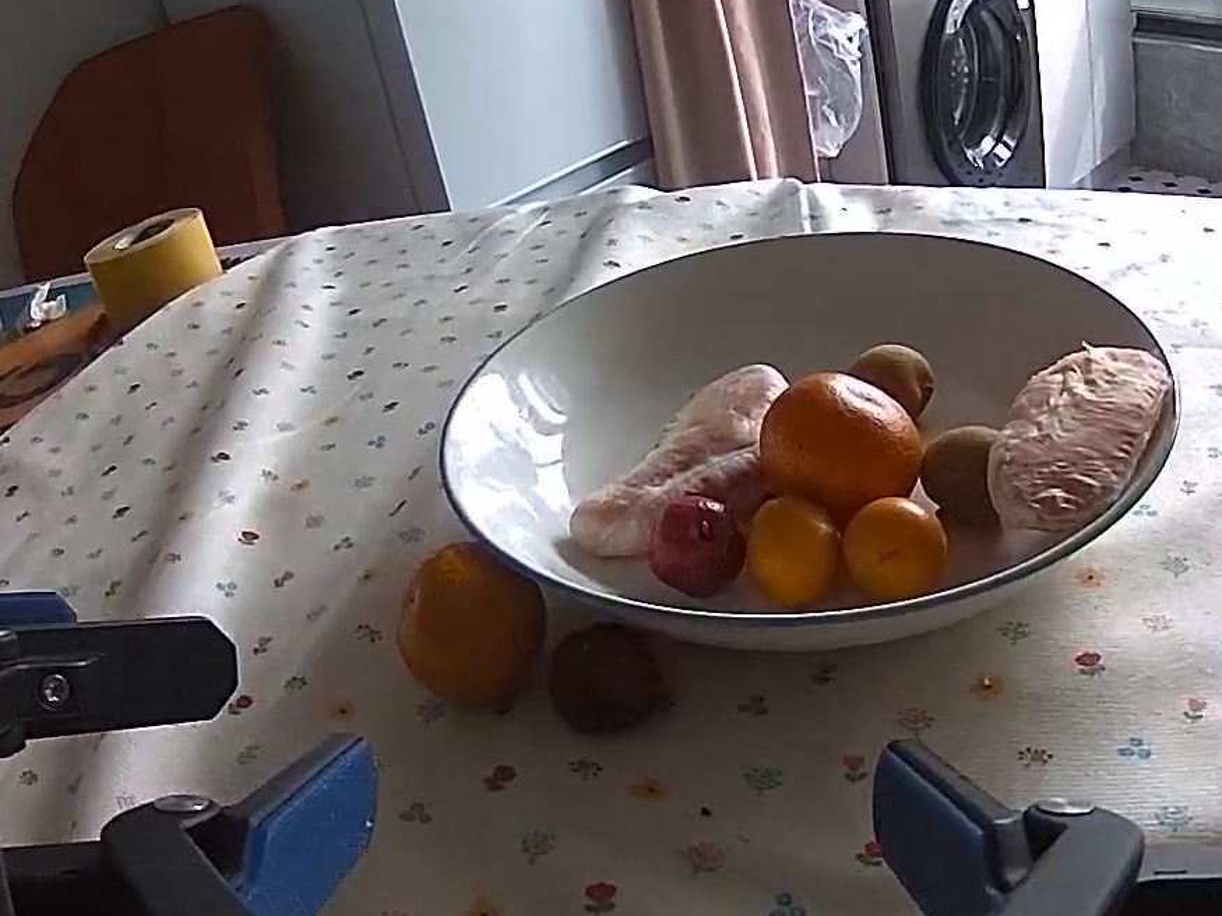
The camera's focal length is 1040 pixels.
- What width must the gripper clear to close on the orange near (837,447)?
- About 42 millimeters
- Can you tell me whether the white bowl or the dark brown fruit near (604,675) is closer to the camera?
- The dark brown fruit
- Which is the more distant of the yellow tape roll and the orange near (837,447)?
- The yellow tape roll
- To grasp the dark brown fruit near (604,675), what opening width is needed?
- About 26 millimeters
